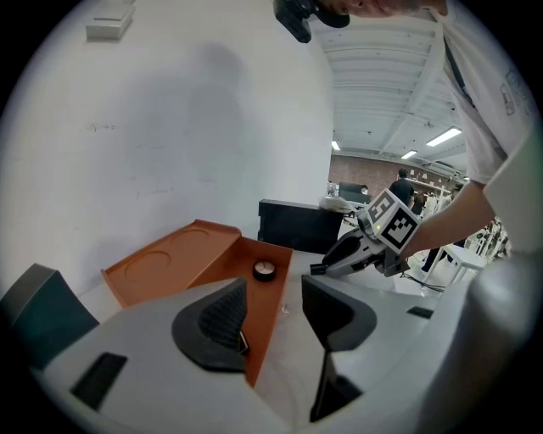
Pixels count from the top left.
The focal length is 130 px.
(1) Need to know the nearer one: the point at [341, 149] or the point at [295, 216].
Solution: The point at [295, 216].
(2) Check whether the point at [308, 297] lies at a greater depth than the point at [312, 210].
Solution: No.
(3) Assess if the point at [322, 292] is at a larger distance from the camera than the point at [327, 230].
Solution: No.
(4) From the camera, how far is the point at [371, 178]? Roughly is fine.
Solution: 3.56 metres.
